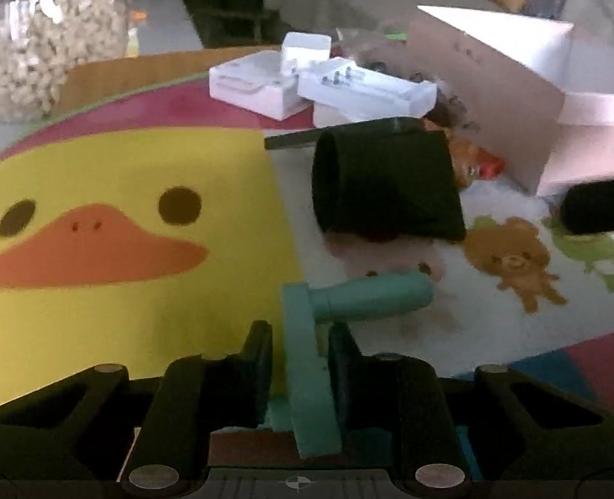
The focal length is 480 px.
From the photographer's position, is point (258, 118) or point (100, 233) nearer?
point (100, 233)

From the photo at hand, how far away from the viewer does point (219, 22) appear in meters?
1.961

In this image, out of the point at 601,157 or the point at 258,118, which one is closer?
the point at 601,157

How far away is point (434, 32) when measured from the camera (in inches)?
13.74

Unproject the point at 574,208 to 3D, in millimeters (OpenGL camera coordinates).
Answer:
(100, 14, -161)

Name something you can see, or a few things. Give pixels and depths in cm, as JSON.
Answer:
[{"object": "small orange-brown toy", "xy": [473, 164], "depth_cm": 28.0}, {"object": "teal toy", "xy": [360, 300], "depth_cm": 18.1}, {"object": "open pink box", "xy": [554, 103], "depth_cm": 23.8}, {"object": "play mat", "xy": [101, 180], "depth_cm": 24.6}]

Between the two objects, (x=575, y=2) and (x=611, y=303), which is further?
(x=575, y=2)

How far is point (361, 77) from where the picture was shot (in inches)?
11.84

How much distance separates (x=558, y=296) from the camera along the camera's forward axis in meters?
0.206

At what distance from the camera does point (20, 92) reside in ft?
1.709

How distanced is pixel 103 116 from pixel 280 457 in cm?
26.8

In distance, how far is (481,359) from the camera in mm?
177

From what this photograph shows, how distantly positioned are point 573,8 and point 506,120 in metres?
1.180

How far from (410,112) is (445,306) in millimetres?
125

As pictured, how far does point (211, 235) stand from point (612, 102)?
24.5 centimetres

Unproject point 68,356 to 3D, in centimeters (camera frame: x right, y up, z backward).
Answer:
(-8.7, -4.1, -16.1)

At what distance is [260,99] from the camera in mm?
319

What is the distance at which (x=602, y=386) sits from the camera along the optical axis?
0.539ft
